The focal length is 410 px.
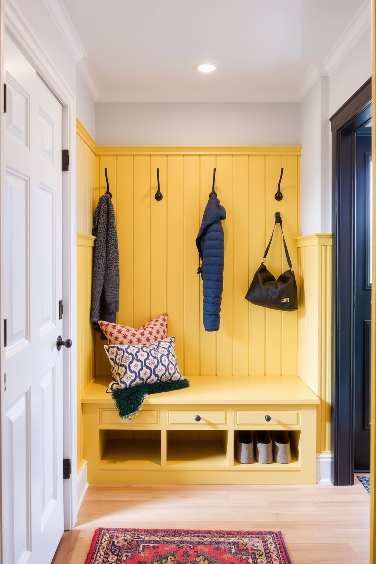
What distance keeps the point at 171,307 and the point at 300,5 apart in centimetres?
192

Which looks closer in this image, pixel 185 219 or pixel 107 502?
pixel 107 502

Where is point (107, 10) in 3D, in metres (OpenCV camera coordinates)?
(-0.38, -1.28, 1.95)

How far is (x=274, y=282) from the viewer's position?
281cm

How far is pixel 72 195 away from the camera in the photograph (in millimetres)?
2125

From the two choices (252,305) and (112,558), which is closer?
(112,558)

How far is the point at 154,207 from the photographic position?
9.71 ft

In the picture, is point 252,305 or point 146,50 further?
point 252,305

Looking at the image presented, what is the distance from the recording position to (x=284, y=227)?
2.97 m

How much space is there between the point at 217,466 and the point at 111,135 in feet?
7.63

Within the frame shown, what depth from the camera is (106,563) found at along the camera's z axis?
1840mm

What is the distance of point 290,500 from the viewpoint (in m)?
2.38

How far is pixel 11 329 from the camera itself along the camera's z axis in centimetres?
142

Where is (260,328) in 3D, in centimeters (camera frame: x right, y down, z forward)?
(52, 34, 298)

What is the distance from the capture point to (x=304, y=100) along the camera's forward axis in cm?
286

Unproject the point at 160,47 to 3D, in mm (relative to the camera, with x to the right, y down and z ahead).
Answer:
(-150, -1296, 2291)

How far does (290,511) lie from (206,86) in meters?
2.65

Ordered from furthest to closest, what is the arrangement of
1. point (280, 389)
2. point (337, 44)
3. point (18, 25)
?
point (280, 389), point (337, 44), point (18, 25)

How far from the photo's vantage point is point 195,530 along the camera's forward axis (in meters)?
2.08

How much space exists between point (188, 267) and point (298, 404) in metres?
1.17

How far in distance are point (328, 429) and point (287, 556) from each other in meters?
0.89

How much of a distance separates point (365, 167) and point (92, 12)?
1826 millimetres

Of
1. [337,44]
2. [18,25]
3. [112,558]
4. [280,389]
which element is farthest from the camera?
[280,389]
